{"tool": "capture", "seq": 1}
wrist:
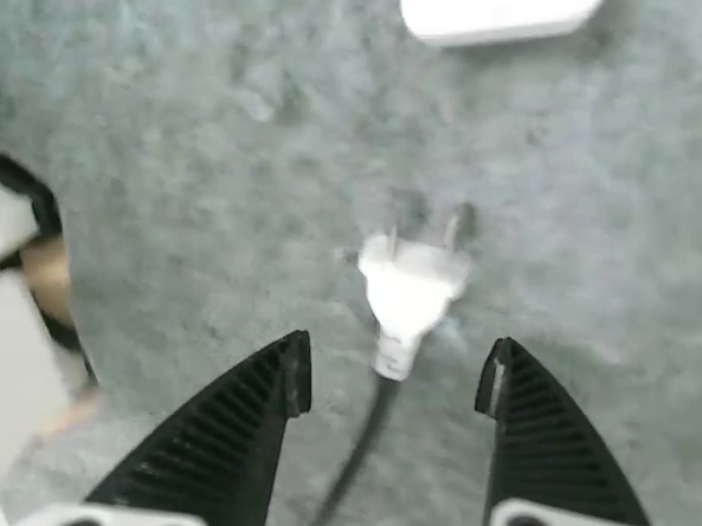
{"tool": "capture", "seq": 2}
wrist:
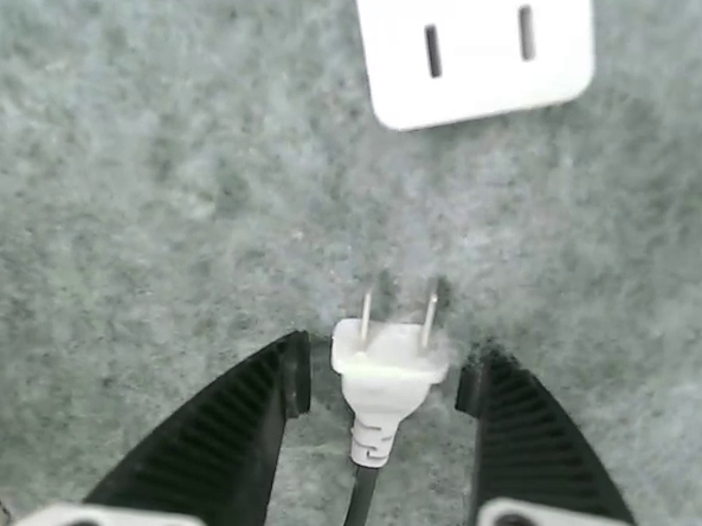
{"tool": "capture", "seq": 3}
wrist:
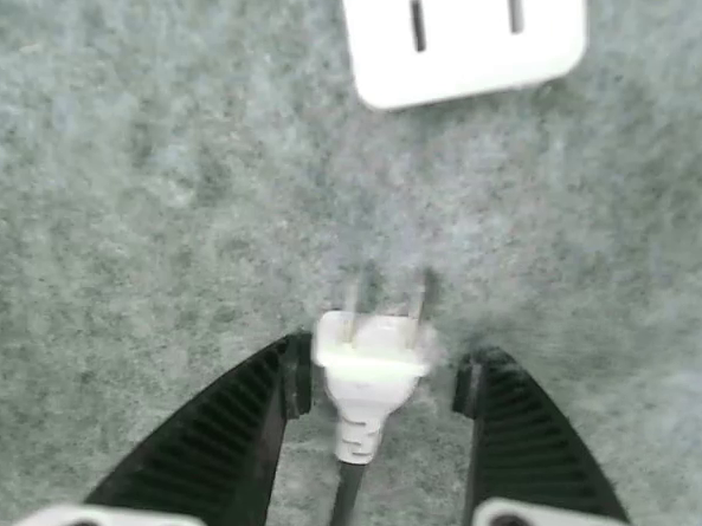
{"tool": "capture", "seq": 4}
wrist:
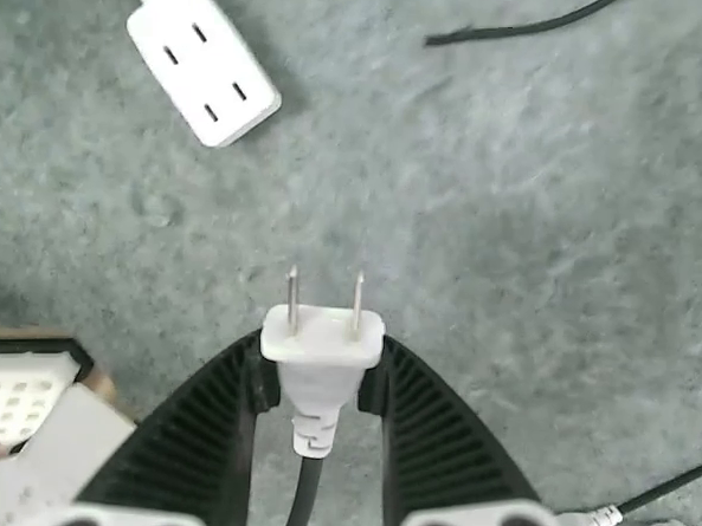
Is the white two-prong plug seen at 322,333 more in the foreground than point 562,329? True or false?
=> True
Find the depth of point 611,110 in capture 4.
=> The depth is 21.1 centimetres.
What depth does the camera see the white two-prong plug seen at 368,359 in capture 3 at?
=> Close to 12.4 centimetres.
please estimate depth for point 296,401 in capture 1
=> Somewhere near 12.2 centimetres.
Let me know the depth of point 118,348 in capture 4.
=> Point 118,348 in capture 4 sits about 23.3 centimetres away.
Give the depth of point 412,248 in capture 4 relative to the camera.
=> Maybe 22.1 centimetres.
